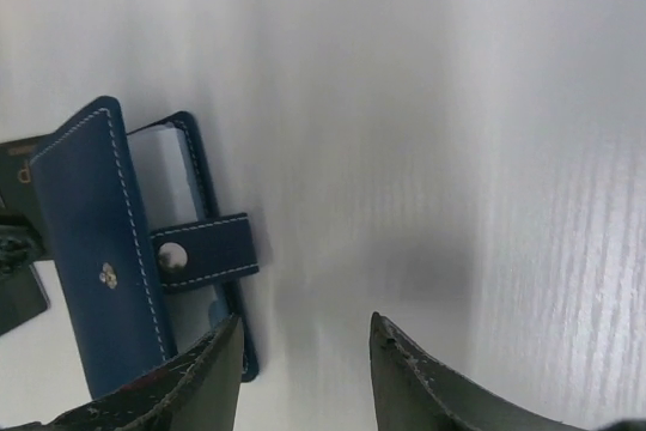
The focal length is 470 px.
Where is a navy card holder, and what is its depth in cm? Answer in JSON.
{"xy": [152, 262], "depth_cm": 13.8}
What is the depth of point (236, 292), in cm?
17.8
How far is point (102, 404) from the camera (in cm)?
8.0
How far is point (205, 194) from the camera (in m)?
0.174
